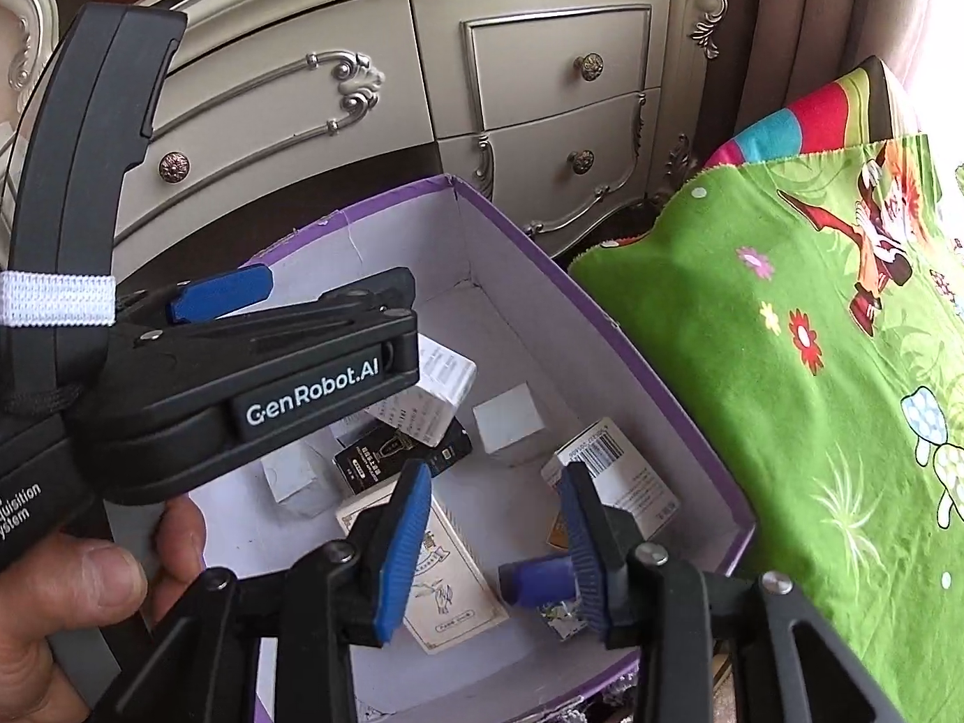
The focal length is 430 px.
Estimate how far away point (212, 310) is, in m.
0.157
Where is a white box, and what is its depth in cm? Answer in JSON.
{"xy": [515, 433], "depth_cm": 26.6}
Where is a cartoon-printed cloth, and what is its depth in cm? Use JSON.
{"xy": [802, 298], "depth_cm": 19.6}
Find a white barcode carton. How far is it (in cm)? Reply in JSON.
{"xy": [623, 478], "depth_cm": 21.2}
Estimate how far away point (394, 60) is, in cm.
27.3
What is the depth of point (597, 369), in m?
0.241
